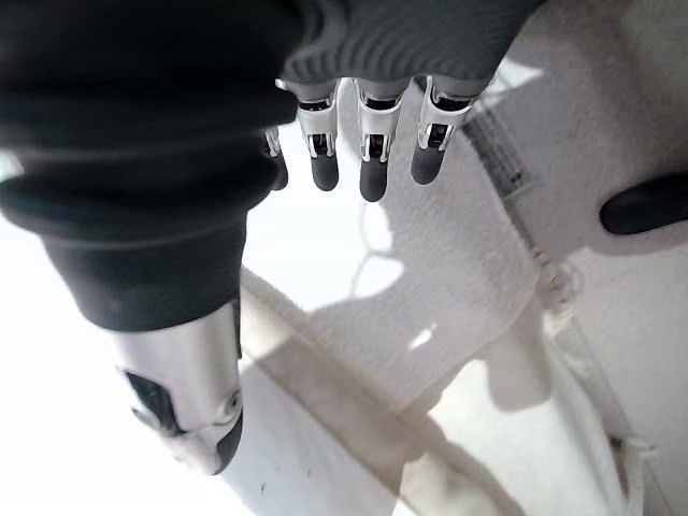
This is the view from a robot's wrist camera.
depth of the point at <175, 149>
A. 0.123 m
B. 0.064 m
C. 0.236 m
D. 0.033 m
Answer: B
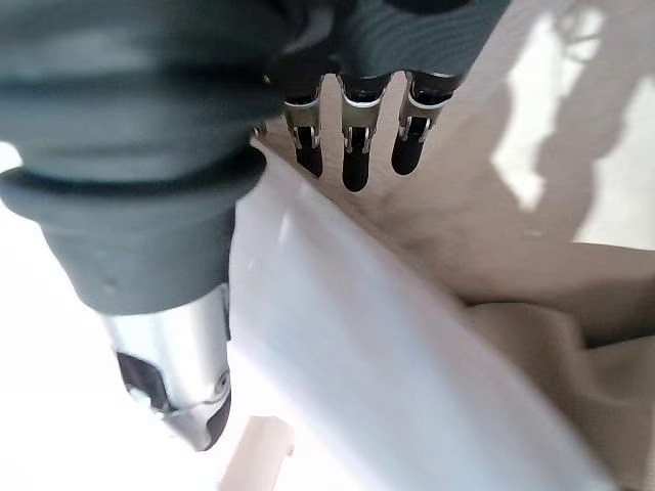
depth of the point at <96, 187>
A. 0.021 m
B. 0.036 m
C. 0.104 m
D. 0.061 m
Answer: D
